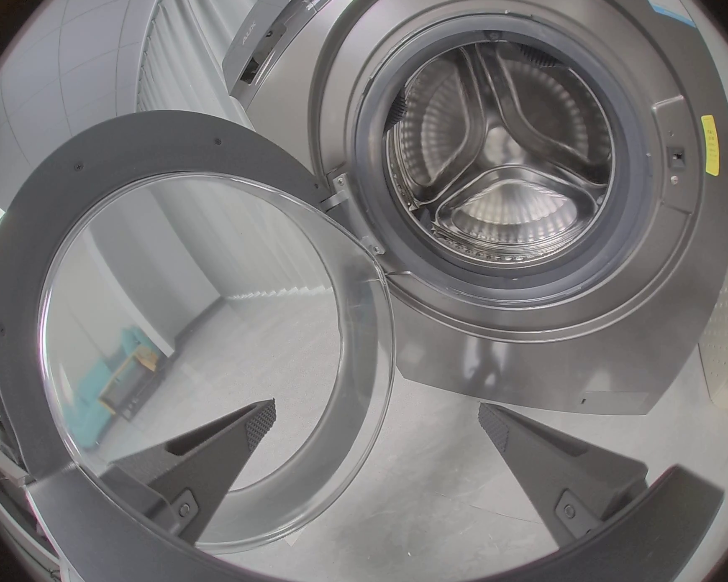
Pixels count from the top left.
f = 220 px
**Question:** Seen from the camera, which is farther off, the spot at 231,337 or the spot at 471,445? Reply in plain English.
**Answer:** Of the spot at 231,337 and the spot at 471,445, the one sitting further away is the spot at 231,337.

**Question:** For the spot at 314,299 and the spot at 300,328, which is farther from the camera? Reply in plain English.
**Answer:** Of the spot at 314,299 and the spot at 300,328, the one farther from the camera is the spot at 314,299.

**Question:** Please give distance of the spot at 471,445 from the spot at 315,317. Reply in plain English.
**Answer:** Taking depth into account, the spot at 471,445 and the spot at 315,317 are 1.0 m apart.

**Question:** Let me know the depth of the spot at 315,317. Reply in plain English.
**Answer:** The image puts the spot at 315,317 at a depth of 1.2 m.

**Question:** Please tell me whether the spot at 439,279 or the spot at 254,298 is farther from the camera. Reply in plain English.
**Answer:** Between the spot at 439,279 and the spot at 254,298, the one lying at greater depth is the spot at 254,298.

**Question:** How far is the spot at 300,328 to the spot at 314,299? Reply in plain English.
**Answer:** The estimated distance from the spot at 314,299 to the spot at 300,328 is 0.3 m.

